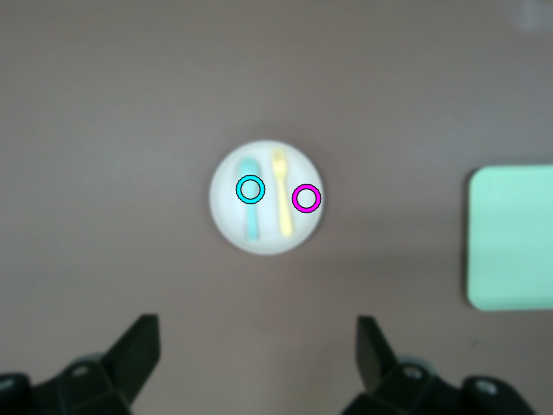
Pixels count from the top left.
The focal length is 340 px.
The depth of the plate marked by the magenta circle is 60 cm.
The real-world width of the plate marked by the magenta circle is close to 20 cm.
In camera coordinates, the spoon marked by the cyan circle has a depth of 59 cm.
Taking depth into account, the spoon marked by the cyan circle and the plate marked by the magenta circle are 10 cm apart.
